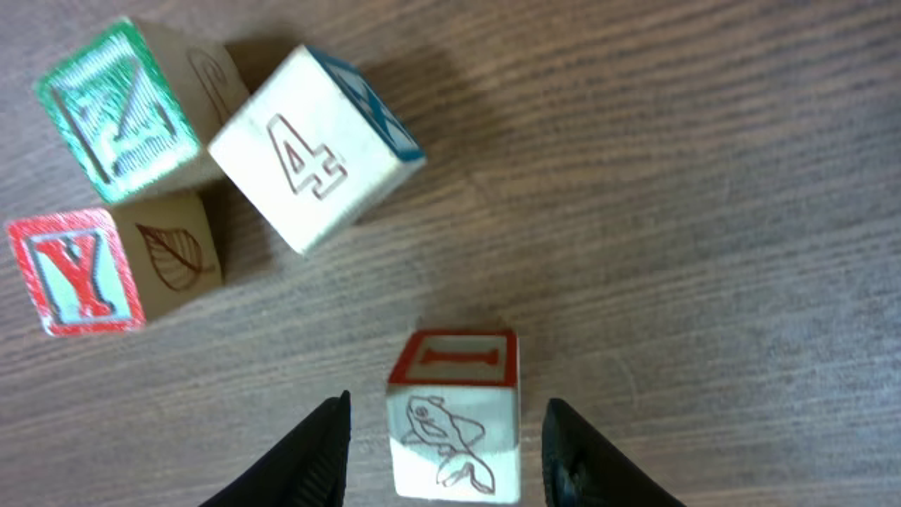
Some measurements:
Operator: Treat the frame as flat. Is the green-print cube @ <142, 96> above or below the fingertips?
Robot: In the frame, the green-print cube @ <142, 96> is above the fingertips.
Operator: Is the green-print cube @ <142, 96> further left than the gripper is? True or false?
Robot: true
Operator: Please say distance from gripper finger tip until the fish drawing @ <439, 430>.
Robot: It's 0.7 centimetres.
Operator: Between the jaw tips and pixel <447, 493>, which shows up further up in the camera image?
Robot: In the camera image, the jaw tips appear further up.
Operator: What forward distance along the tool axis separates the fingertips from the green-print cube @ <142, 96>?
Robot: 2.6 centimetres.
